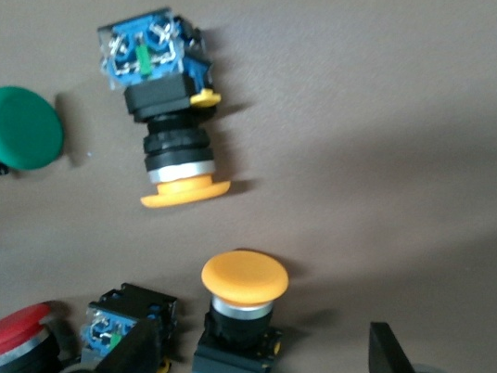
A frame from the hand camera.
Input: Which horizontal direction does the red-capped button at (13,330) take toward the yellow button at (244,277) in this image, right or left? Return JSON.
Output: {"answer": "right"}
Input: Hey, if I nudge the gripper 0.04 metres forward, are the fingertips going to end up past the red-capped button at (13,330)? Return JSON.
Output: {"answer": true}
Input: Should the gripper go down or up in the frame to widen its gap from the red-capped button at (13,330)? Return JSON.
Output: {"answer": "up"}
